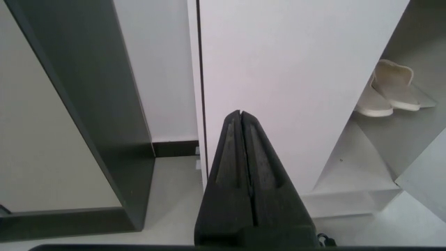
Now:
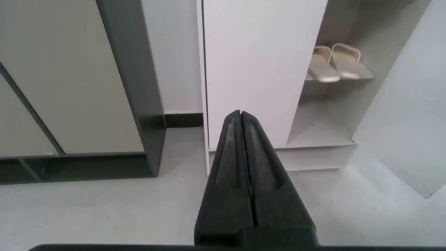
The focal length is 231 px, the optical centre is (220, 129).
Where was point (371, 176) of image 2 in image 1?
[416, 223]
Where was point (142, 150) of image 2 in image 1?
[119, 204]
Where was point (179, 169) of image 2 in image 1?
[171, 217]
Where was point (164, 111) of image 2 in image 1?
[152, 139]
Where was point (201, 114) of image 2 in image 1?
[198, 141]
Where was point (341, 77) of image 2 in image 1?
[394, 108]
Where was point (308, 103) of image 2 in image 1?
hidden
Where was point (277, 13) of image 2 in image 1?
[322, 24]
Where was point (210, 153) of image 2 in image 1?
hidden
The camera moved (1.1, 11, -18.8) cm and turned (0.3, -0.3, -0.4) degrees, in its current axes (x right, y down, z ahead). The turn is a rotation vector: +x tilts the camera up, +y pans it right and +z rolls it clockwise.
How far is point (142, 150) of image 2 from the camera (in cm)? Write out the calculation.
Match in image 1: (119, 204)
Lens distortion: small
With the camera's turn undone = (119, 204) rotated by (-0.3, 0.3, 0.4) degrees = (120, 204)
Disparity in y = 204 - 150 = 54 px
Pixels from centre = 204 - 129 = 75 px
Depth = (focal length * move down - pixels from centre * move ahead) / disparity = (231 * 11 - 75 * (-18.8)) / 54 = (2541 - (-1410)) / 54 = 3951 / 54 = 73.2 cm
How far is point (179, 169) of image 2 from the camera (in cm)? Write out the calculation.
Match in image 1: (171, 217)
Lens distortion: small
With the camera's turn undone = (171, 217) rotated by (-0.3, 0.3, 0.4) degrees = (172, 218)
Disparity in y = 218 - 169 = 49 px
Pixels from centre = 218 - 129 = 89 px
Depth = (focal length * move down - pixels from centre * move ahead) / disparity = (231 * 11 - 89 * (-18.8)) / 49 = (2541 - (-1673.2)) / 49 = 4214.2 / 49 = 86.0 cm
